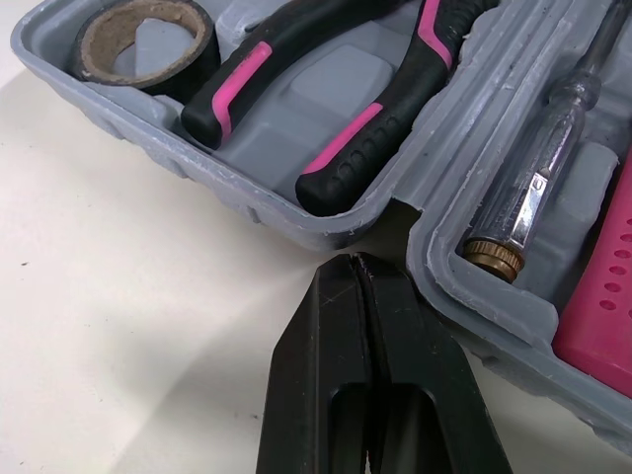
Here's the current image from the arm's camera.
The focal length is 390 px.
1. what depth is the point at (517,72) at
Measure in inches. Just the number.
3.9
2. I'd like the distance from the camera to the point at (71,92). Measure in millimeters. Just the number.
99
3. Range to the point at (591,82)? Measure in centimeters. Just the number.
10.6
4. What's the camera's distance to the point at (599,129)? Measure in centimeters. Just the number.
10.7
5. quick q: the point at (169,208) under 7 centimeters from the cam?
nope
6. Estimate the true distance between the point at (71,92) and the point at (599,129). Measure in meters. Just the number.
0.142
